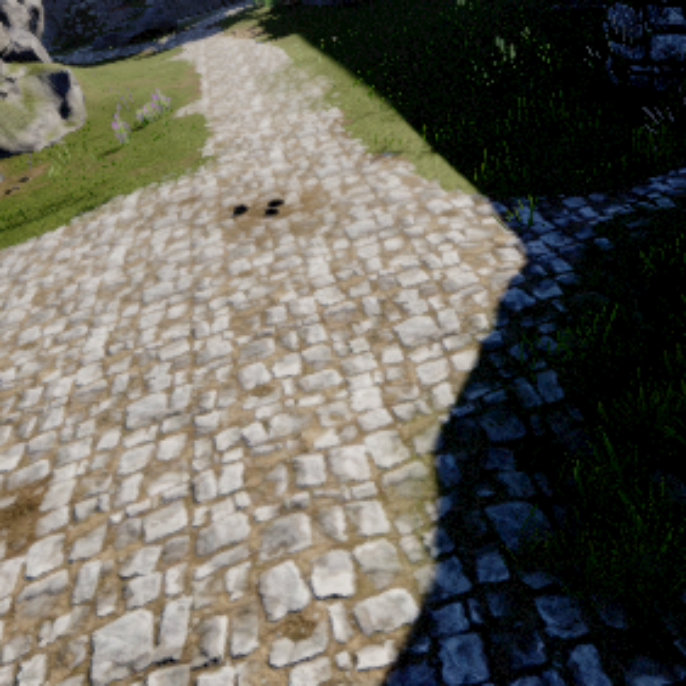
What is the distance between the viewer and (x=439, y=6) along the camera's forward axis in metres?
25.8

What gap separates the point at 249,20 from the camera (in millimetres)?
36677

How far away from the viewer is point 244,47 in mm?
28374

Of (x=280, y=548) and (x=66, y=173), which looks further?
(x=66, y=173)

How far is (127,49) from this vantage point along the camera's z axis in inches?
1477

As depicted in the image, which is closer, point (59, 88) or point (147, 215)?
point (147, 215)

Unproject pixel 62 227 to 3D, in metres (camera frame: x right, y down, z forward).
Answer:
(-4.97, -2.14, 13.94)

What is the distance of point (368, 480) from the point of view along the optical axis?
6.30m

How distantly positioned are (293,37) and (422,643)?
26.7 metres

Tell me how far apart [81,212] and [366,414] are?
373 inches

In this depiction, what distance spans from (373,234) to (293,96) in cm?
1012

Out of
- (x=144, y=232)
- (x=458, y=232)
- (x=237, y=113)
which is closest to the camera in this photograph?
(x=458, y=232)

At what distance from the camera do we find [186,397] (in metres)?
7.86

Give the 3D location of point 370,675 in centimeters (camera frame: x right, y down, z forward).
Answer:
(18, 187, 482)

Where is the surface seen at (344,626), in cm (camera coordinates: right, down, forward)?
(2, 171, 513)

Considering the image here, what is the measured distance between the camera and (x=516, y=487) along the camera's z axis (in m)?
5.99

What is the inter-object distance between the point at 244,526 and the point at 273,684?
1.36 meters

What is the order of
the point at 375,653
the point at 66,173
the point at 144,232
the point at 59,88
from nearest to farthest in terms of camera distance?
the point at 375,653 → the point at 144,232 → the point at 66,173 → the point at 59,88

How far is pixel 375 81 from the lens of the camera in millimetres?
17640

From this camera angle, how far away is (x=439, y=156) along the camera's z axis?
39.9 ft

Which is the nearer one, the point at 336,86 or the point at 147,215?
the point at 147,215

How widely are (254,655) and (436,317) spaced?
3980 millimetres

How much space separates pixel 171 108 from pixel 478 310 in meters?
15.8
